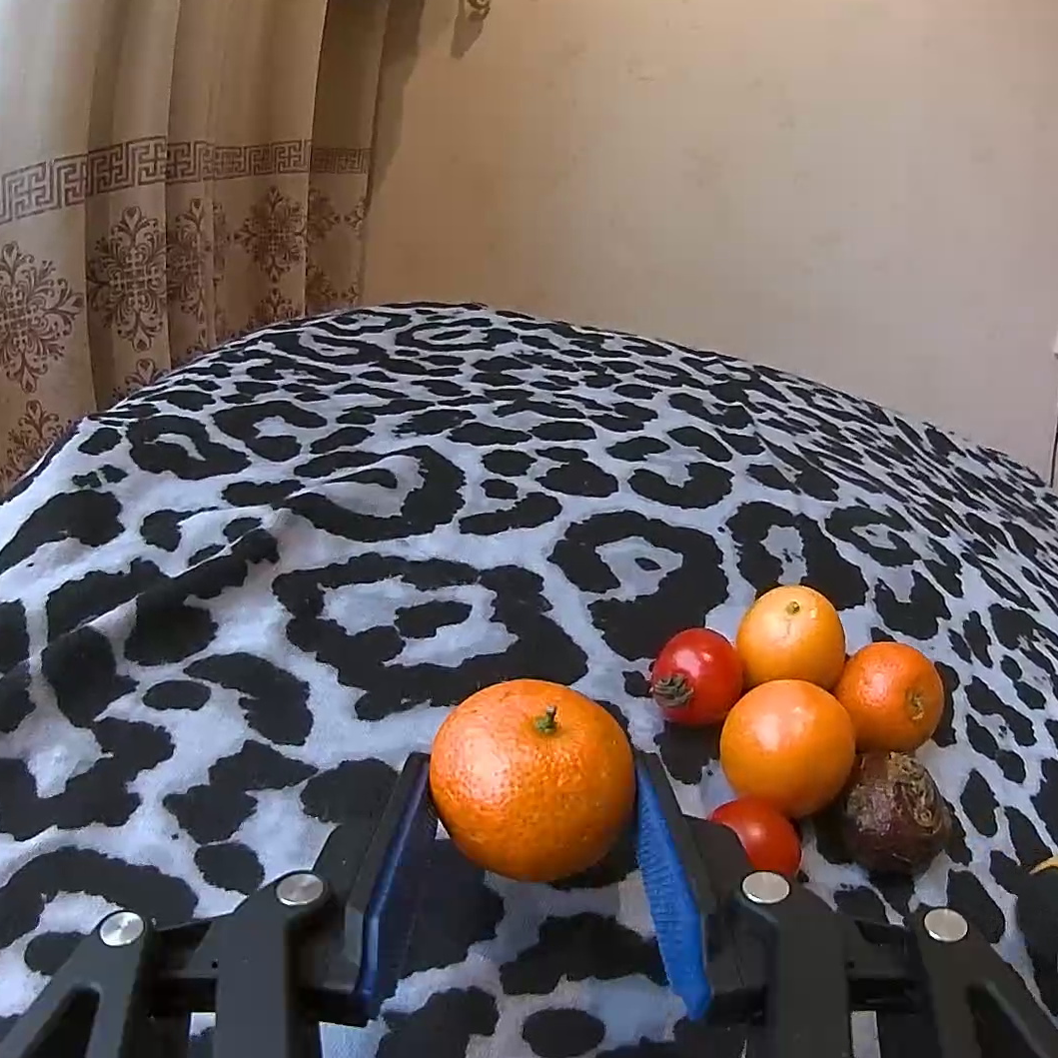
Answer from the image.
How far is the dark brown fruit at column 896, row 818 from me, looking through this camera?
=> Maybe 14.2 cm.
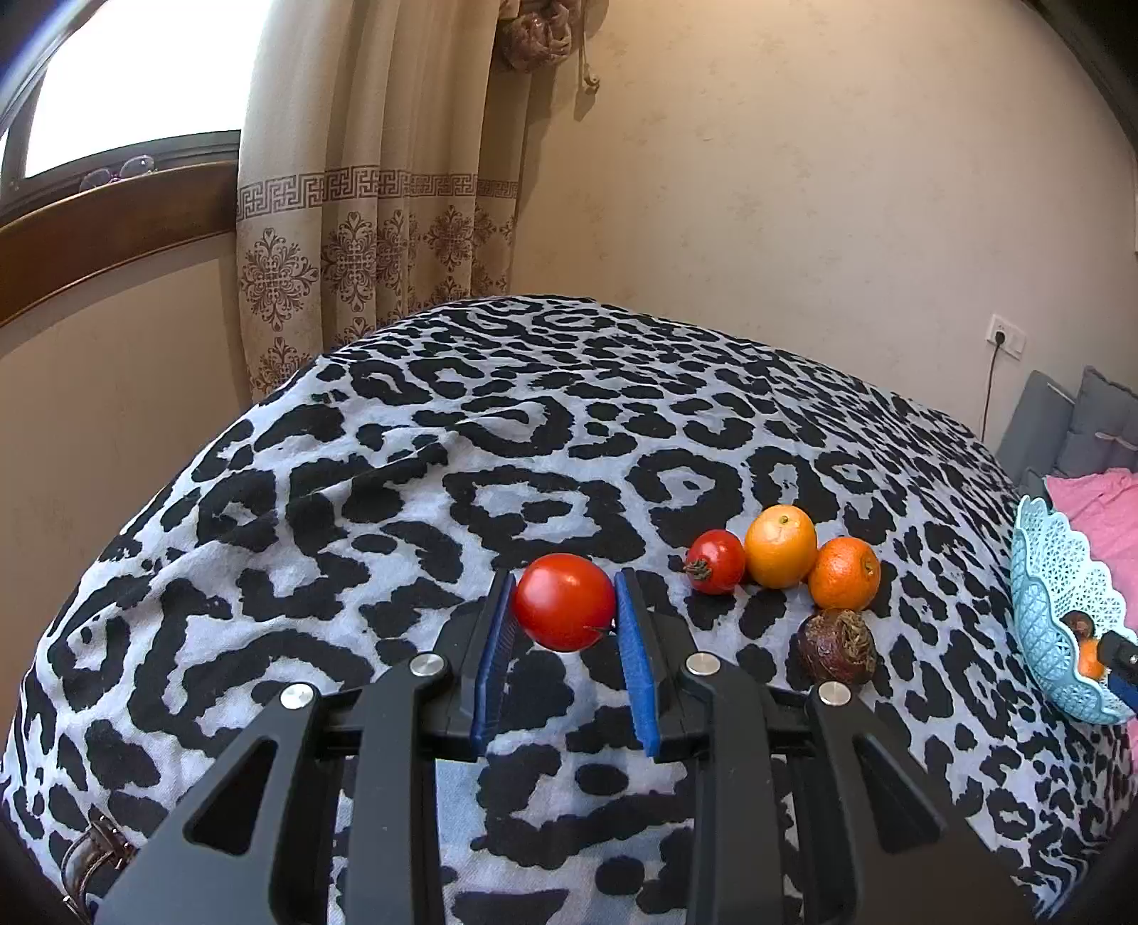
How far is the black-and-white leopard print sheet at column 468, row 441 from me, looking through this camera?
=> Maybe 23.5 cm.
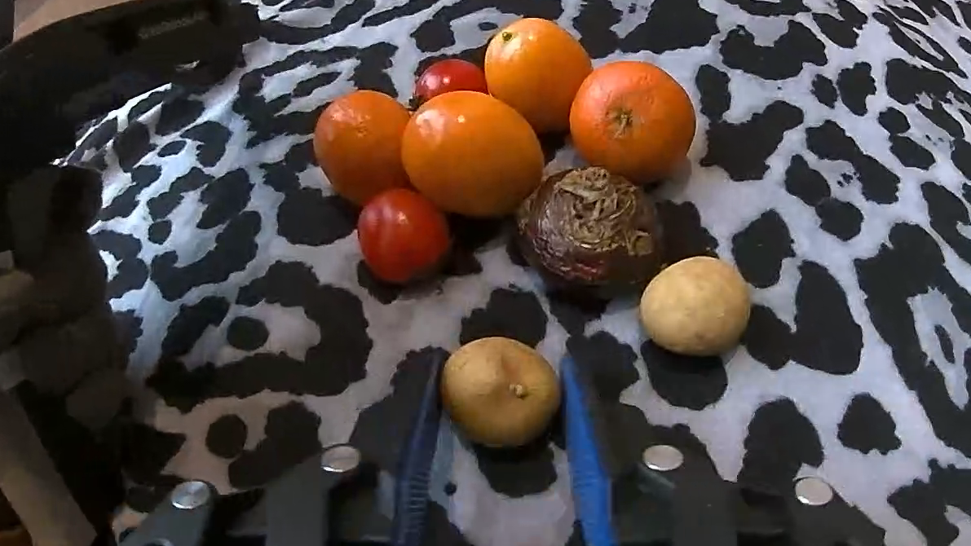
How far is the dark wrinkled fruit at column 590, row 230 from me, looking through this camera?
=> Maybe 13.0 cm.
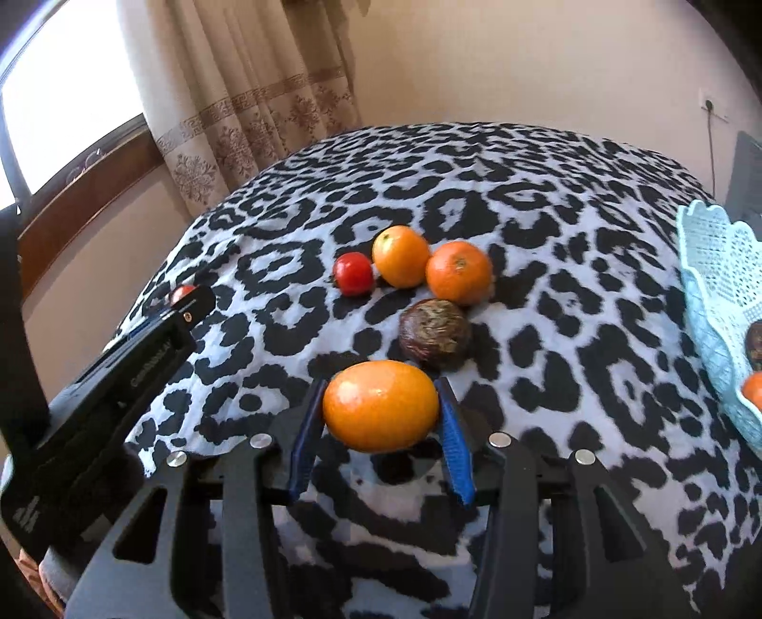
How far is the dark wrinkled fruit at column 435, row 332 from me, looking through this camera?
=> Maybe 14.6 cm.
